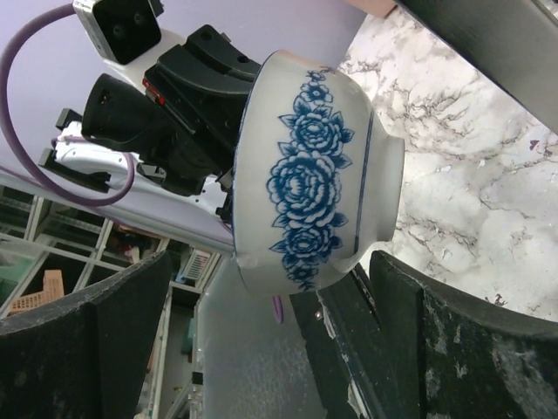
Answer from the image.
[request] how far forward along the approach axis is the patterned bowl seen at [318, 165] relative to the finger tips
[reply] The approach-axis offset between the TCP and the patterned bowl seen at [318, 165] is 0.011 meters.
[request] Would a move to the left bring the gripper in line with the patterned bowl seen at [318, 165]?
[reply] No.
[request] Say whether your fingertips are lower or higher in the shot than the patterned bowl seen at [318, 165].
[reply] In the shot, the fingertips appear lower than the patterned bowl seen at [318, 165].
